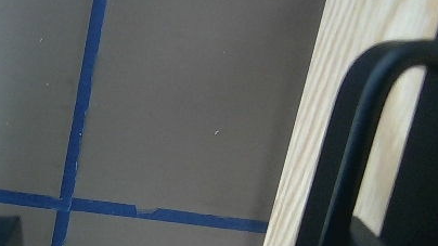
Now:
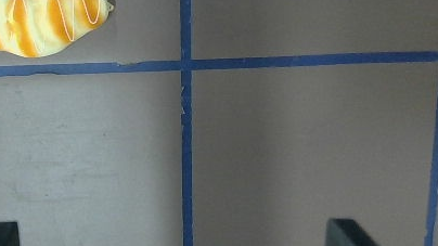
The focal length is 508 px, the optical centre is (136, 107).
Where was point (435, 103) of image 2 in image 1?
out of view
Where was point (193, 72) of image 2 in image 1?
out of view
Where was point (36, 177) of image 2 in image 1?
out of view
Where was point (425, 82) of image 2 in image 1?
[37, 233]
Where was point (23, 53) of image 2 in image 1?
out of view
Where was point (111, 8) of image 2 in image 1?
out of view
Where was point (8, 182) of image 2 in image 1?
out of view
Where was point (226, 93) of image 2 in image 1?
out of view
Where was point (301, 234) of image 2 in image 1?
out of view
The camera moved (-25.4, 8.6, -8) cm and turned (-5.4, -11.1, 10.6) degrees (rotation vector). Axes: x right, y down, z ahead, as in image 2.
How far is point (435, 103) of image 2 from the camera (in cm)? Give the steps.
Match in image 1: out of view, so can't triangulate
Depth by eye ≈ 47.6 cm
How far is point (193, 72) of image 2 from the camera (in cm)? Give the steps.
Match in image 1: out of view, so can't triangulate
Depth by eye ≈ 47.3 cm
